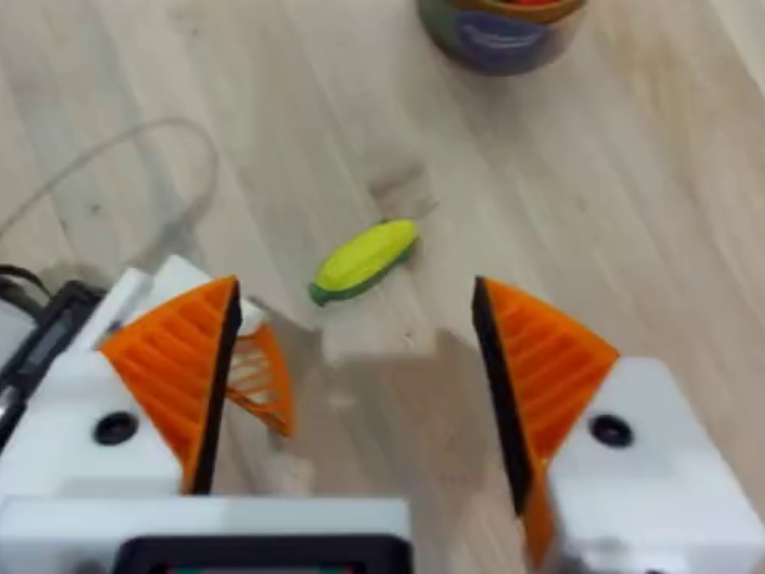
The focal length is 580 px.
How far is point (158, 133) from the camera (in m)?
0.464
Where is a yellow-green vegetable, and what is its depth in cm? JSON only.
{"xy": [365, 260], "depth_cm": 42.1}
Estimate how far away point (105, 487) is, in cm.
11.8
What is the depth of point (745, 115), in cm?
47.2
